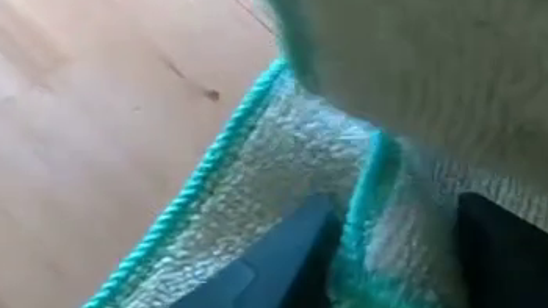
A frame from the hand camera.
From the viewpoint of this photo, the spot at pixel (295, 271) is 3 inches away.
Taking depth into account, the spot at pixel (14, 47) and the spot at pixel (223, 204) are 2 inches apart.
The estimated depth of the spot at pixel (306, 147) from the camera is 4 inches.
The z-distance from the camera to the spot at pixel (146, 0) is 5 inches.
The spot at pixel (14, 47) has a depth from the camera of 5 inches.
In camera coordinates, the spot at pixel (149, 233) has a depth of 4 inches.
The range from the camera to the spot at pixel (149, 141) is 5 inches.
